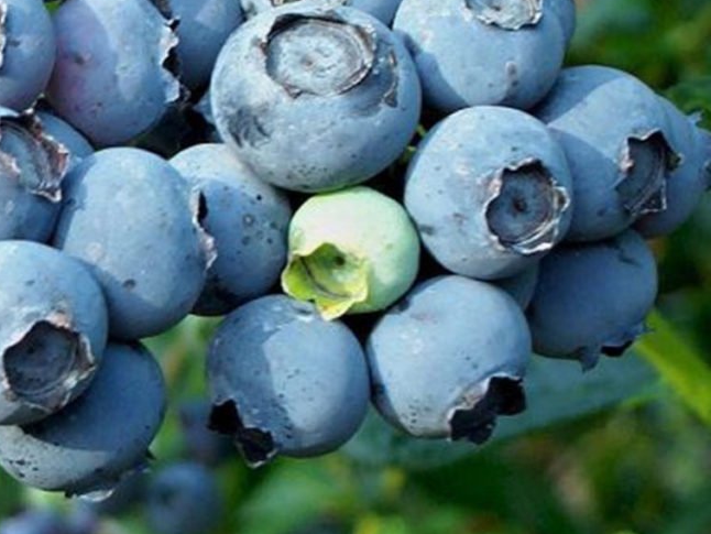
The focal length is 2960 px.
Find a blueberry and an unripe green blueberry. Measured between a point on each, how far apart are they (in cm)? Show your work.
Blueberry: pixel (315, 97), depth ≈ 23.1 cm
Unripe green blueberry: pixel (350, 252), depth ≈ 23.2 cm
Difference in the image plane ≈ 1.3 cm
Depth difference = 23.2 - 23.1 = 0.1 cm
Distance = √(difference in the image plane² + depth difference²) = √(1.3² + 0.1²) = 1.3 cm
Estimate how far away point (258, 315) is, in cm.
23.6
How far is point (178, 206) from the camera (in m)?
0.225
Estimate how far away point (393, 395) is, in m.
0.236
